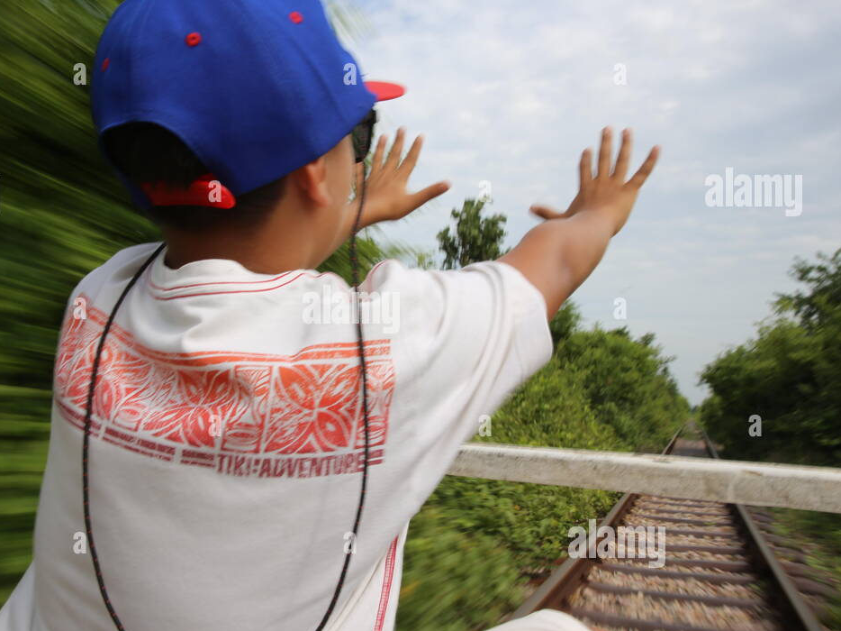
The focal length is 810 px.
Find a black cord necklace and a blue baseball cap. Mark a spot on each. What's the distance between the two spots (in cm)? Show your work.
Black cord necklace: pixel (86, 490), depth ≈ 53.7 cm
Blue baseball cap: pixel (232, 72), depth ≈ 53.3 cm
Gap in the image plane ≈ 29.3 cm
Depth gap = 53.7 - 53.3 = 0.4 cm
Distance = √(gap in the image plane² + depth gap²) = √(29.3² + 0.4²) = 29.3 cm
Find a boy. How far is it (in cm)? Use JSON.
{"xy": [274, 388], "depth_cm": 50.1}
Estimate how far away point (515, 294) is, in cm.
55.9
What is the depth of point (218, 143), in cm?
53.5
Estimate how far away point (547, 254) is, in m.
0.595
